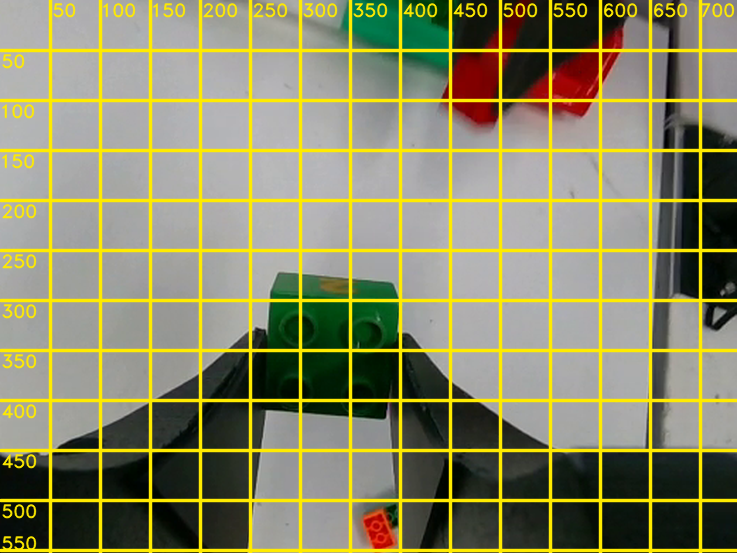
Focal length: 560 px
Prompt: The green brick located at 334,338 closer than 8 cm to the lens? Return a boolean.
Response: false

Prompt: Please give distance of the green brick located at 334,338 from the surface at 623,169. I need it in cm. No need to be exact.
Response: approximately 50 cm

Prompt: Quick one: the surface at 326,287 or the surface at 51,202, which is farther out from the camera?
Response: the surface at 51,202

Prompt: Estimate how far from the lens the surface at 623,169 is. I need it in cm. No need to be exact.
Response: approximately 55 cm

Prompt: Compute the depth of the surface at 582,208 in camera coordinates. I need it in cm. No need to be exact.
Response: approximately 52 cm

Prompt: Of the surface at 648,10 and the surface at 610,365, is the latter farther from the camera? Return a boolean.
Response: false

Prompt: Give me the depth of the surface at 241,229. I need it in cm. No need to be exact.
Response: approximately 43 cm

